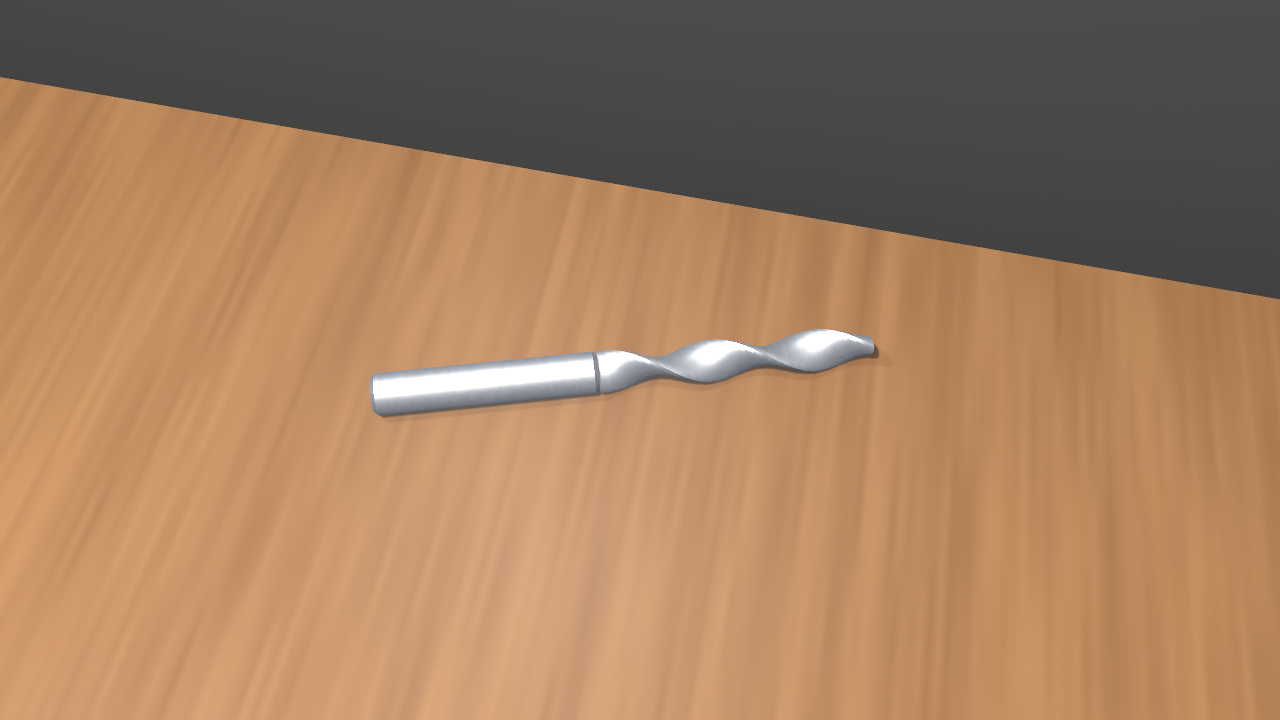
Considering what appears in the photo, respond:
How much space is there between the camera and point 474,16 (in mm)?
228

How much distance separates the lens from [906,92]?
21.7cm

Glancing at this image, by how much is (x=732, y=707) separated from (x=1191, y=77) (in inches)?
4.36

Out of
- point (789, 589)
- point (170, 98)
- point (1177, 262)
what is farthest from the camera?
point (170, 98)

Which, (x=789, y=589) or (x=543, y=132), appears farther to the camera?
(x=543, y=132)

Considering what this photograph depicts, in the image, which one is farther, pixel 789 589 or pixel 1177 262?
pixel 1177 262

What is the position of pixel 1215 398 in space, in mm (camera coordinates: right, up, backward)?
(90, -6, -220)

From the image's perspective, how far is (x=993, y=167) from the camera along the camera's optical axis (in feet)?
0.74

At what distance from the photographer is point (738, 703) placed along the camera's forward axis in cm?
19.1

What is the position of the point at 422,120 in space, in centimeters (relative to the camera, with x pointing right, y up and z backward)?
(-3.9, 4.3, -25.0)

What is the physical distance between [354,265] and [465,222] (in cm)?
2.1

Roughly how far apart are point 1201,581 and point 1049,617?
23 millimetres

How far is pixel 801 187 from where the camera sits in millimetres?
239

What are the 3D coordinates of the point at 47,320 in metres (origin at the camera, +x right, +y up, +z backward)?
(-0.099, 0.007, -0.234)

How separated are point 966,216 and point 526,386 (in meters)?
0.08

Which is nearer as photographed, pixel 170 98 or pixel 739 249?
pixel 739 249

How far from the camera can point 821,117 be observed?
226mm

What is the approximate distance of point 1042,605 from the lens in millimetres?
199

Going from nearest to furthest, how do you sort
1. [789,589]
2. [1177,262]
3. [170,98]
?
[789,589], [1177,262], [170,98]

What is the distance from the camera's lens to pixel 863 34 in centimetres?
21.1

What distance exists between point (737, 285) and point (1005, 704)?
0.08 meters

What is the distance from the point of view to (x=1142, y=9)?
0.641ft

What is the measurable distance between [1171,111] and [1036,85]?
20mm
